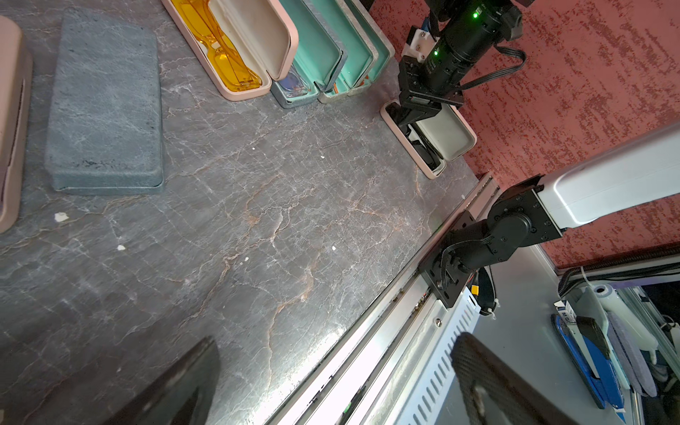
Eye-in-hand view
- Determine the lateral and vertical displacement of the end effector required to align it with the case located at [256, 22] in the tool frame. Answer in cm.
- Go 11cm left and 15cm up.
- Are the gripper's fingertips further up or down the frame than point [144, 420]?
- The gripper's fingertips are further up in the frame.
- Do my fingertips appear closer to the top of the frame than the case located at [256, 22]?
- No.
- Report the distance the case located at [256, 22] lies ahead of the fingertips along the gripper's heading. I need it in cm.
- Estimated 32cm.
